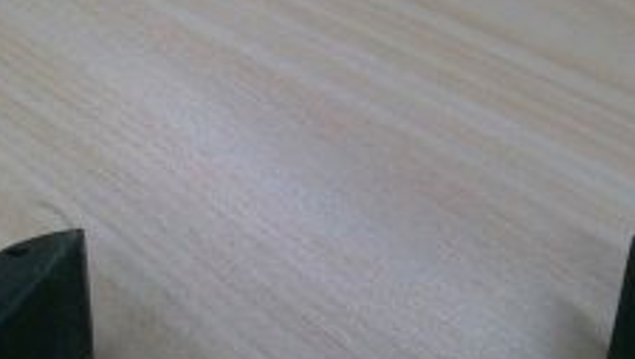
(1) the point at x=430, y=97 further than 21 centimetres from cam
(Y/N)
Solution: N.
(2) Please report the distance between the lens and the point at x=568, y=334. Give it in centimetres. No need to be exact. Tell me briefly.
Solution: 10 centimetres.
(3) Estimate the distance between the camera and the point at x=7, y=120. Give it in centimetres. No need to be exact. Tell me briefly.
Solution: Estimated at 12 centimetres.
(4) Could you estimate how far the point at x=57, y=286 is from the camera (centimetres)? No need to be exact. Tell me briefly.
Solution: 7 centimetres.
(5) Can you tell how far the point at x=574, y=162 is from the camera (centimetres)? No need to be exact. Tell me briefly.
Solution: Estimated at 12 centimetres.
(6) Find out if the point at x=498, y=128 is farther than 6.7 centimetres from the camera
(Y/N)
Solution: Y.
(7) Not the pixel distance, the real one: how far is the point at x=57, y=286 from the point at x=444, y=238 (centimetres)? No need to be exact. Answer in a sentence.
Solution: The distance is about 7 centimetres.
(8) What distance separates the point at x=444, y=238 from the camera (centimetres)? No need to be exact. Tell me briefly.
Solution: 11 centimetres.
